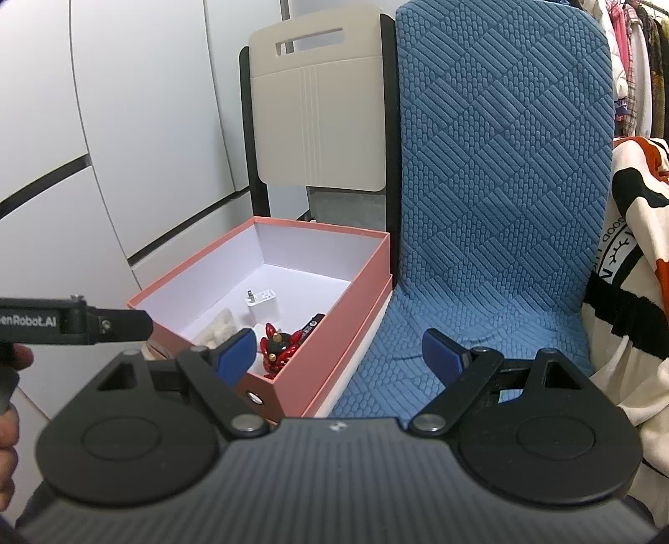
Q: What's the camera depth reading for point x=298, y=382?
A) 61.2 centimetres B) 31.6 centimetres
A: B) 31.6 centimetres
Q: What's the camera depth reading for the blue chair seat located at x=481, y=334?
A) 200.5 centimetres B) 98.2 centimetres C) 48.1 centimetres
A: C) 48.1 centimetres
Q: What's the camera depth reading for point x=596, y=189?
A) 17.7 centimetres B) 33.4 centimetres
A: B) 33.4 centimetres
